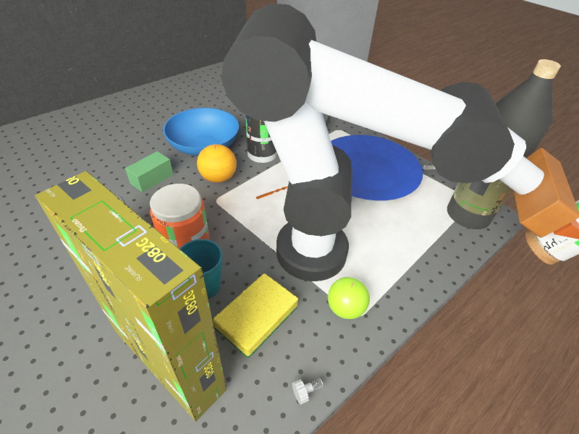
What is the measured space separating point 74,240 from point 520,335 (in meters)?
1.405

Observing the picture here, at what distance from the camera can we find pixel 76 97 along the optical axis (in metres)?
1.002

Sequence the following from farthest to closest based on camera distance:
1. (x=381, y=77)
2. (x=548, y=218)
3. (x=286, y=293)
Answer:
(x=286, y=293) > (x=548, y=218) > (x=381, y=77)

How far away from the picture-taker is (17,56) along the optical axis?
86.9 cm

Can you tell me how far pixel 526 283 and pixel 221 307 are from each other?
1312mm

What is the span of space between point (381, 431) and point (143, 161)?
0.948 meters

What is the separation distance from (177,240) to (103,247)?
0.978 ft

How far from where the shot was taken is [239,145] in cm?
91.2

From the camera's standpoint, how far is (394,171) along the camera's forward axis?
85.6 centimetres

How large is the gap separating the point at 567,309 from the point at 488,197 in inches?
39.53

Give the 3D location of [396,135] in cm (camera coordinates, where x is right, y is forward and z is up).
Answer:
(13.9, 49.1, 10.6)

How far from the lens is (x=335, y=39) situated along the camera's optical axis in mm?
2025

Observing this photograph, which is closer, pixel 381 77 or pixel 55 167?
pixel 381 77

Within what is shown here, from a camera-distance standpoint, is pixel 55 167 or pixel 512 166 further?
pixel 55 167

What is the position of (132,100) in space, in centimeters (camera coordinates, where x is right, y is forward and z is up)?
(-43.2, 103.6, 31.8)

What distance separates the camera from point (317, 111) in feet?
1.545

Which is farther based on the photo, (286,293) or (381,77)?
(286,293)

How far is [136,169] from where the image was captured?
30.14 inches

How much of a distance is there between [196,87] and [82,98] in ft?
0.992

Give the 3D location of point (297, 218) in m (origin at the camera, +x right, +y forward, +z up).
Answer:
(0.011, 0.549, -0.002)

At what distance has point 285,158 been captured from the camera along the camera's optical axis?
0.503m

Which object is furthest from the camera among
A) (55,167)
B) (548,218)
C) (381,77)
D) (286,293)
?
(55,167)

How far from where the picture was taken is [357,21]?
2.060 meters
